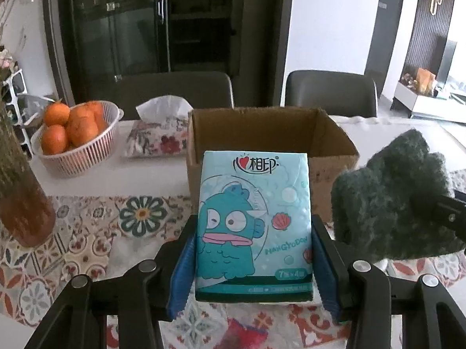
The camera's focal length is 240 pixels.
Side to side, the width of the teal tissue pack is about 5.0 cm.
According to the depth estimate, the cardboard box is 43.6 cm from the camera.
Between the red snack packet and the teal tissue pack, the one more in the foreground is the teal tissue pack.
